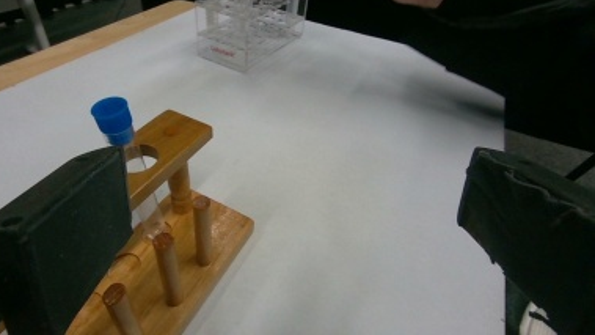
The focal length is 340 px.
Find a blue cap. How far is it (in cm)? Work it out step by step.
Position in the image: (110, 112)
Edge pixels: (99, 126), (130, 116)
Span in pixels = sqrt((130 - 99)**2 + (126 - 116)**2) = 33 px
Real span ~ 1.4 cm
Depth = focal length * real span / span in pixels = 340 * 1.4 / 33 = 14.4 cm
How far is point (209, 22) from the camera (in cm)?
43.9
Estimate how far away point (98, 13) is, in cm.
216.7
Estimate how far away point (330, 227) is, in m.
0.26
